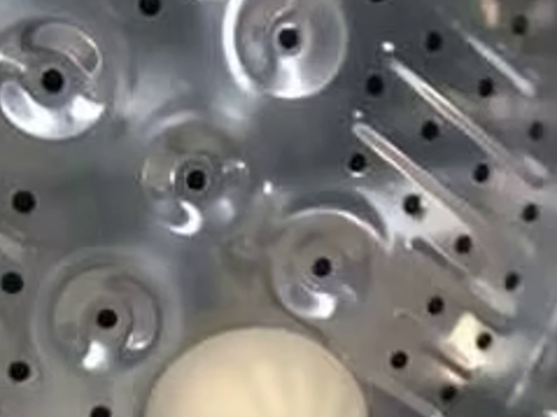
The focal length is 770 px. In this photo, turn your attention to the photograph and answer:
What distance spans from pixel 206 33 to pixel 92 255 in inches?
3.00

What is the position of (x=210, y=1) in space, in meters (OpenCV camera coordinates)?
(-0.021, -0.062, 0.239)

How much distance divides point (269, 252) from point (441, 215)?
0.062 m

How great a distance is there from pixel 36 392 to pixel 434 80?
6.52 inches

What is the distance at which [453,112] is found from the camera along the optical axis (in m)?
0.266

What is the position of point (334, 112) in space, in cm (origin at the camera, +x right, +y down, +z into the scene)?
(1.8, -3.0, 25.4)

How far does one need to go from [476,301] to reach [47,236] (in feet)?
0.489

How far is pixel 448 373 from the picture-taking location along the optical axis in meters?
0.275

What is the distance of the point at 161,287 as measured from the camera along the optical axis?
0.804ft

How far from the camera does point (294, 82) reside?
0.819ft

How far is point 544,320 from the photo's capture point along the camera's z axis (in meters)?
0.279

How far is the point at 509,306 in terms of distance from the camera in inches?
10.90

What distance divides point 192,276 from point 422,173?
8.5 centimetres

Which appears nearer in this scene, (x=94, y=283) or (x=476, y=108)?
(x=94, y=283)

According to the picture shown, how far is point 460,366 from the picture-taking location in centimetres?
27.5

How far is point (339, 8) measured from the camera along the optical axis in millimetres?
251

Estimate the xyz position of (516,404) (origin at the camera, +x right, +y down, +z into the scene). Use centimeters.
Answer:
(8.6, 7.1, 27.5)

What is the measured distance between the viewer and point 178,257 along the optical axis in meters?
0.245

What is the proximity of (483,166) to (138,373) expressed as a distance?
138 millimetres
